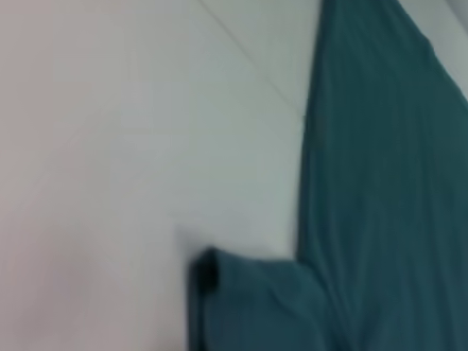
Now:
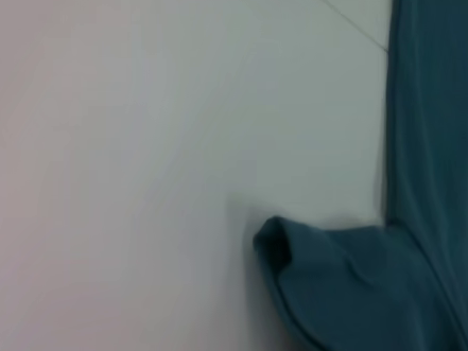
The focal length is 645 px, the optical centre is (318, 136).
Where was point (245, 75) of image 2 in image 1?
[195, 118]
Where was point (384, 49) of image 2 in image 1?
[302, 118]
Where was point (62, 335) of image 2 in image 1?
[41, 301]
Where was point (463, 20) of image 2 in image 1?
[365, 107]
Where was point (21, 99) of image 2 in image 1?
[23, 103]
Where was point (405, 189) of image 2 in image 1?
[314, 235]
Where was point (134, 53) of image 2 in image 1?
[111, 83]
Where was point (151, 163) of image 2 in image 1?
[118, 175]
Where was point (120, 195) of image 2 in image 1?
[93, 196]
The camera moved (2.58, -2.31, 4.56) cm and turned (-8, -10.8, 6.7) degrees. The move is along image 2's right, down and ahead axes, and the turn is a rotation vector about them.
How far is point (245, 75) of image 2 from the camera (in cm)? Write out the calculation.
Same point in image 1: (195, 118)
Lens distortion: small
With the camera's turn undone = (195, 118) rotated by (8, 10.8, -6.7) degrees = (311, 35)
Shift in x = 311 − 245 = 66 px
Pixels from centre = 311 − 318 = -7 px
Depth = (focal length × move right − pixels from centre × move ahead) ÷ shift = (645 × 2.58 − (-7) × 4.56) ÷ 66 = (1664.1 − (-31.92)) ÷ 66 = 1696.02 ÷ 66 = 25.7 cm
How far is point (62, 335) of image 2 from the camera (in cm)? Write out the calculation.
Same point in image 1: (41, 301)
Lens distortion: small
With the camera's turn undone = (41, 301) rotated by (8, 10.8, -6.7) degrees = (195, 223)
Shift in x = 195 − 62 = 133 px
Pixels from centre = 195 − 318 = -123 px
Depth = (focal length × move right − pixels from centre × move ahead) ÷ shift = (645 × 2.58 − (-123) × 4.56) ÷ 133 = (1664.1 − (-560.88)) ÷ 133 = 2224.98 ÷ 133 = 16.7 cm
